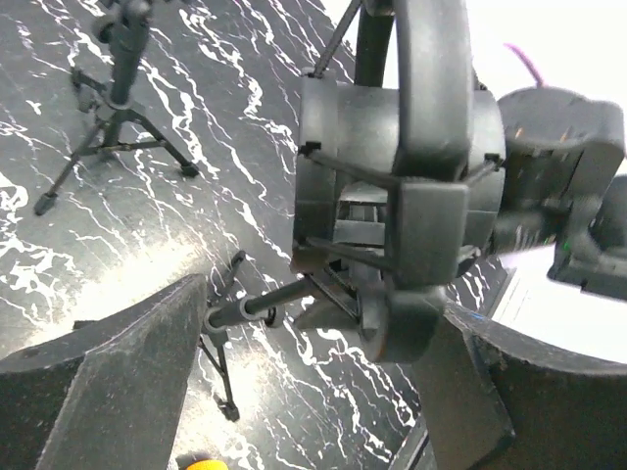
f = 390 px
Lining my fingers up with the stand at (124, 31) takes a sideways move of 0.12 meters left.
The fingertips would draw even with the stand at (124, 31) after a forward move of 0.19 meters.
